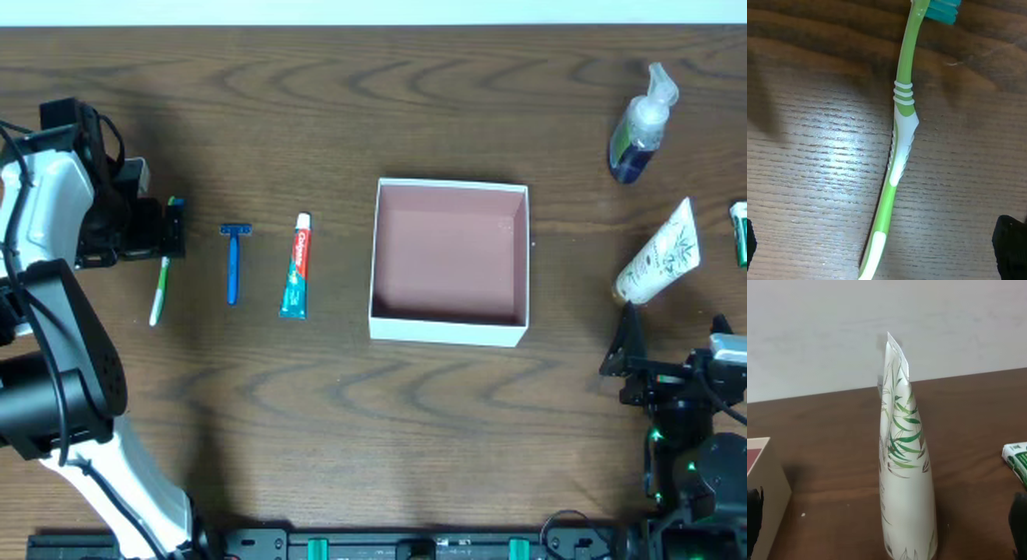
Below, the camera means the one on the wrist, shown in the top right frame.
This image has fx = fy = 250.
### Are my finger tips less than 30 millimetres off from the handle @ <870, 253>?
no

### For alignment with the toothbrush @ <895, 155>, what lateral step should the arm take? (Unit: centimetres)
1.4 centimetres right

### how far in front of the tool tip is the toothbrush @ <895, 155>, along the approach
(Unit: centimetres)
3.5 centimetres

